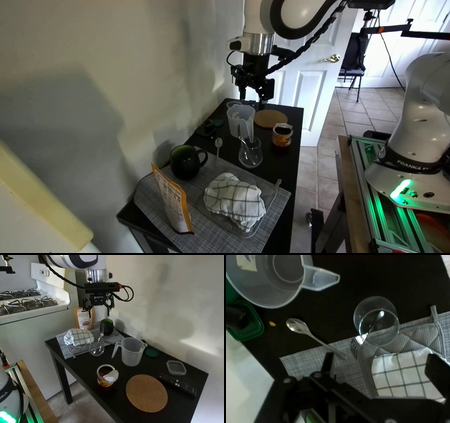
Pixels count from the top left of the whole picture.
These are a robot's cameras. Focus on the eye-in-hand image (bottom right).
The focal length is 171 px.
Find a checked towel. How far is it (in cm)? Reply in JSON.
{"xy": [401, 374], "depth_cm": 39.2}
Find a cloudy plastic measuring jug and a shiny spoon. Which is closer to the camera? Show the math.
Cloudy plastic measuring jug: pixel (264, 292), depth ≈ 31.7 cm
Shiny spoon: pixel (301, 328), depth ≈ 40.8 cm
Comparison: 31.7 < 40.8
Closer: cloudy plastic measuring jug
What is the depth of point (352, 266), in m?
0.361
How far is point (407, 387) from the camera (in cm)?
37.7
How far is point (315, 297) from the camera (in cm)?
38.9
